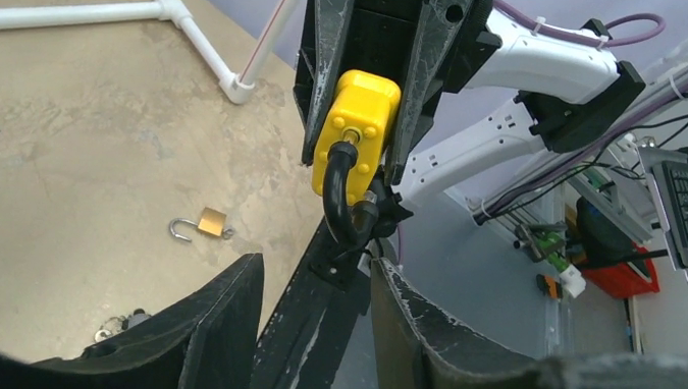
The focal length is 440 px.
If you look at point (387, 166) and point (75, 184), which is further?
point (75, 184)

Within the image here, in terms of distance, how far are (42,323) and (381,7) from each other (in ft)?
1.478

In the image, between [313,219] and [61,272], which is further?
[313,219]

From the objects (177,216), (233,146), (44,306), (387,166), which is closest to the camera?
(387,166)

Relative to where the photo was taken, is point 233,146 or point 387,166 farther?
point 233,146

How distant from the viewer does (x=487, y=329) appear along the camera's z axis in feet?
2.589

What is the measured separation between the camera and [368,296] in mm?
675

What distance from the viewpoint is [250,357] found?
0.119 metres

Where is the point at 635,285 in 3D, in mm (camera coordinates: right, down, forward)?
(1780, 557, 2672)

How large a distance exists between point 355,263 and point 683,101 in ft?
1.846

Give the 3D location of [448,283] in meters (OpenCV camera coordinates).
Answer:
(0.189, 0.161, 0.793)

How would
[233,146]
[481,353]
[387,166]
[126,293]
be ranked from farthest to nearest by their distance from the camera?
[233,146], [126,293], [387,166], [481,353]

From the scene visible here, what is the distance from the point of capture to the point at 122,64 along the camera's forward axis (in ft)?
2.134

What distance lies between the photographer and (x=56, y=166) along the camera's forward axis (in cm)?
52.1

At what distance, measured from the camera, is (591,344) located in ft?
7.713

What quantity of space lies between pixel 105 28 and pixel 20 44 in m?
0.125

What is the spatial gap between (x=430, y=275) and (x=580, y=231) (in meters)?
1.225

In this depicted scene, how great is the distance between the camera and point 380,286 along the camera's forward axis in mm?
118

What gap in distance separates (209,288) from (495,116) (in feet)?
1.679

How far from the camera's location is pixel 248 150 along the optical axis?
701 mm

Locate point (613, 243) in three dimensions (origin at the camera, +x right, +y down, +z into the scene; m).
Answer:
(1.021, 0.187, 1.662)

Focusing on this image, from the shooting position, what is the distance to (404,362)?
0.233 feet

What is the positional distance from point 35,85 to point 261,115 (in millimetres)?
326
